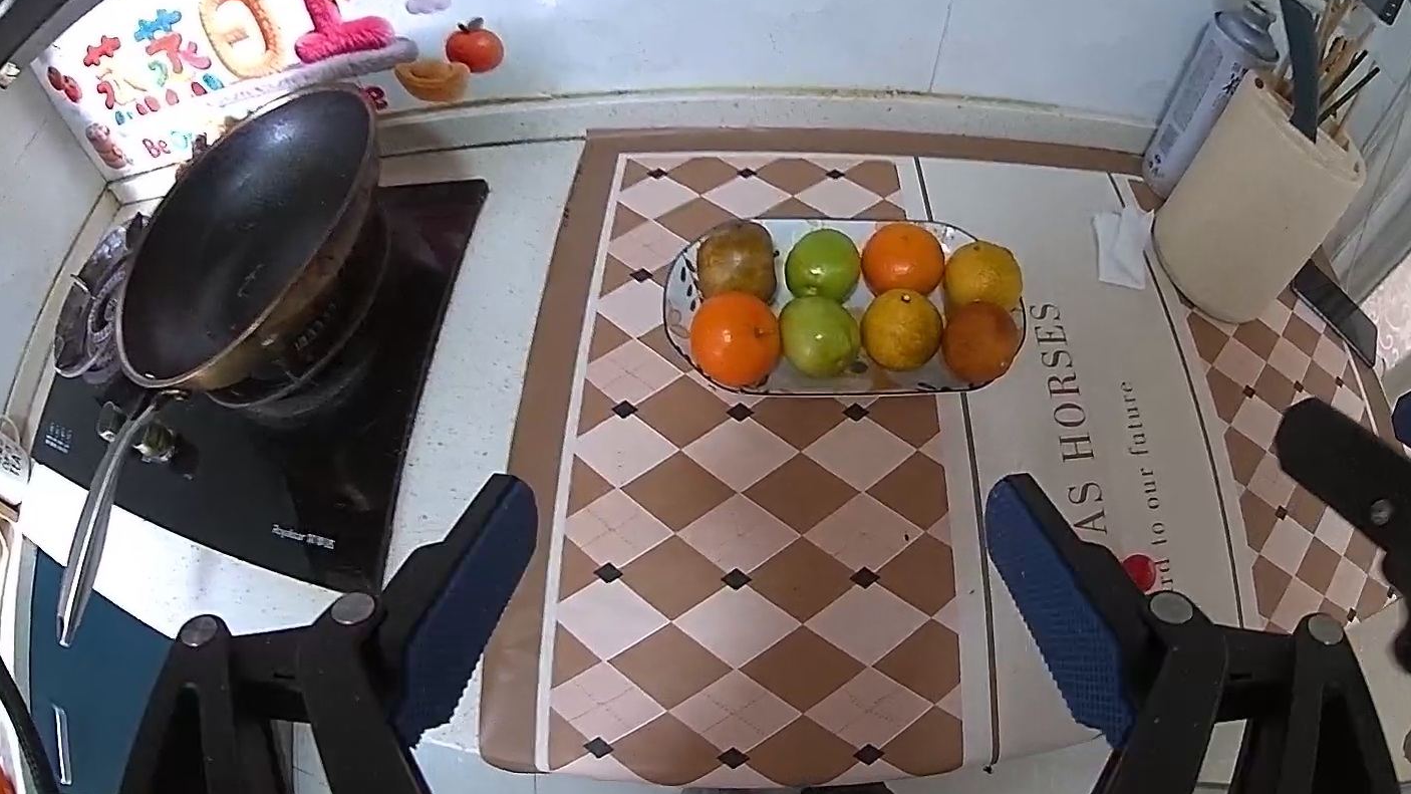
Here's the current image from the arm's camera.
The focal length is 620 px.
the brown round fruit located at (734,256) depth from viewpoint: 42.7 cm
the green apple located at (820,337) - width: 5.3 cm
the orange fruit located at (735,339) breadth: 5.9 cm
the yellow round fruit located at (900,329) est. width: 5.5 cm
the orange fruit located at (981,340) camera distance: 38.6 cm
